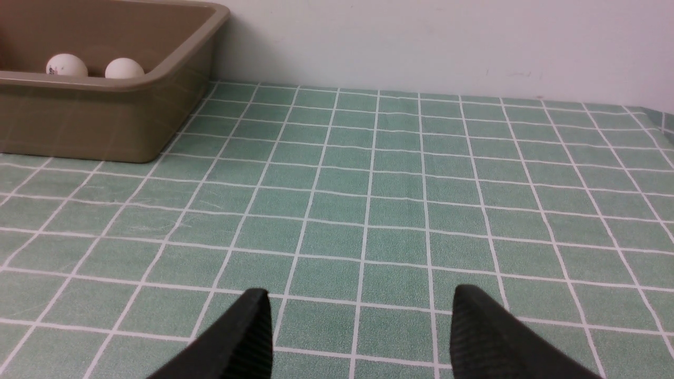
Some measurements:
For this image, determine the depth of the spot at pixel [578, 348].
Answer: 28.8cm
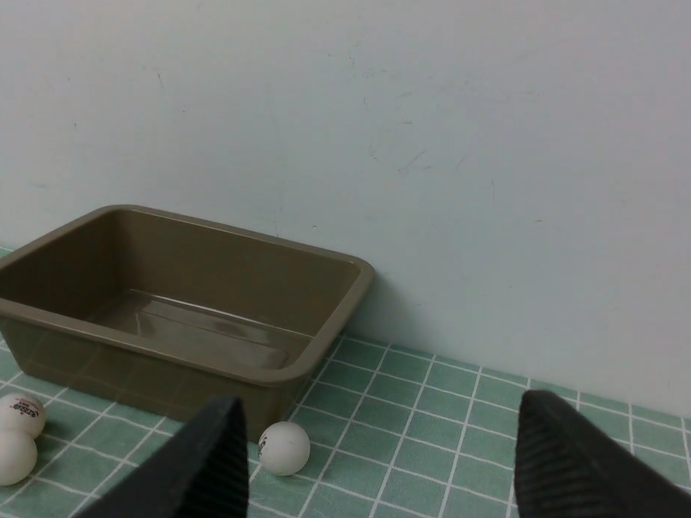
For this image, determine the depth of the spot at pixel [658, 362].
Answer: 61.3cm
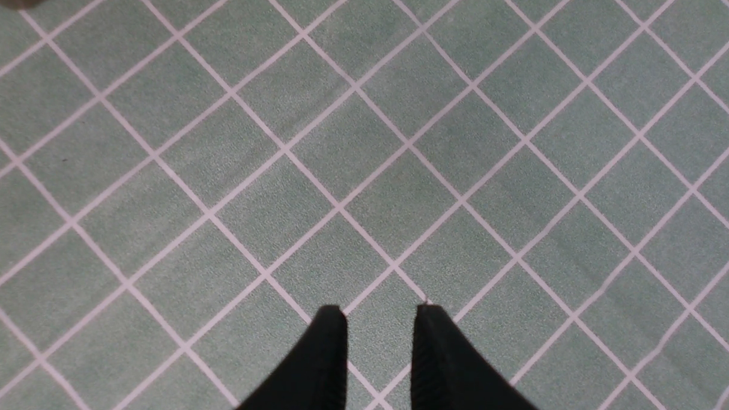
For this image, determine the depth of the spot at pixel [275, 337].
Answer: 25.1cm
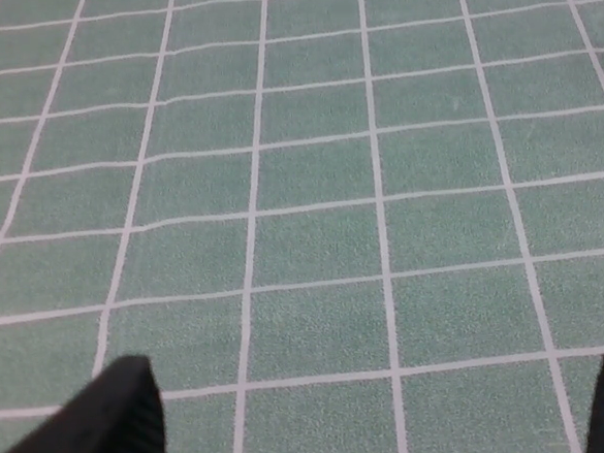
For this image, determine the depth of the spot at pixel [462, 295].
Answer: 30.2cm
